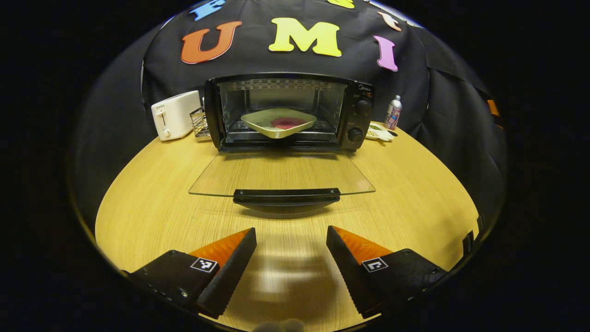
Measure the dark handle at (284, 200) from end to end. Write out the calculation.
True span ≈ 13.1 cm
Edge pixels: (233, 201), (338, 200)
Span in the image = sqrt((338 - 233)^2 + (201 - 200)^2) = 105 px
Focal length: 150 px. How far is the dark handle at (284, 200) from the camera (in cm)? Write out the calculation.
Depth = focal length * true span / span in the image = 150 * 13.1 / 105 = 18.7 cm
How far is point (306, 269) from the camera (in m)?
0.133
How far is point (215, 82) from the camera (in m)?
0.190
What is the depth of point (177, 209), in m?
0.178
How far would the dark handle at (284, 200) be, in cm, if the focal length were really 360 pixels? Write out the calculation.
Depth = focal length * true span / span in the image = 360 * 13.1 / 105 = 44.9 cm
